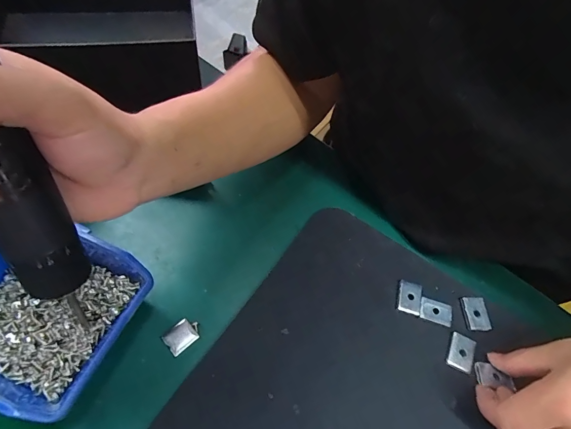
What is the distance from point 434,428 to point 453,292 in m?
0.116

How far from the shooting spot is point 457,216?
0.940ft

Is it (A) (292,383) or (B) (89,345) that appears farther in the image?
(A) (292,383)

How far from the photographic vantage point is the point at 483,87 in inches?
7.76

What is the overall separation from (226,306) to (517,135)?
9.62 inches

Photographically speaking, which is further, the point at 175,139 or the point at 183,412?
the point at 183,412

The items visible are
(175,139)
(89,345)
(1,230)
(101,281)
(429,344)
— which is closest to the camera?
(1,230)

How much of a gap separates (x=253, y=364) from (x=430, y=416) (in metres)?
0.144

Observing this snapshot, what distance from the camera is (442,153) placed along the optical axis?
0.812 feet

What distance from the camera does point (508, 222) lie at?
0.868 ft

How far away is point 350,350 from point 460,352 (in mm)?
95

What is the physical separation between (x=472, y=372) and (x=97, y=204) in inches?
12.23

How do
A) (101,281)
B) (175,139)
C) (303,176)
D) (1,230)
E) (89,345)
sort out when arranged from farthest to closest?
(303,176), (101,281), (89,345), (175,139), (1,230)

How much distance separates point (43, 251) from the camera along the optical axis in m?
0.175

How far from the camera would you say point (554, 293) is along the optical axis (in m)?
0.368

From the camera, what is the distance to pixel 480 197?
0.846 ft

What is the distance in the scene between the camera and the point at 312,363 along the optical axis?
0.287 meters

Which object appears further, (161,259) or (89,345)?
(161,259)

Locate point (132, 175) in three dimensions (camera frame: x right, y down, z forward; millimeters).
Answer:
(-83, -21, 192)

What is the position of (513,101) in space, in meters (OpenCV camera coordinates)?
(0.124, -0.061, 0.193)

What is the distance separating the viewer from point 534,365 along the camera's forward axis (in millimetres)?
265

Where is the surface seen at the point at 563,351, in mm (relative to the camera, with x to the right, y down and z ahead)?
(198, 97, 253)

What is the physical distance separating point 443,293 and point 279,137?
20.8 centimetres
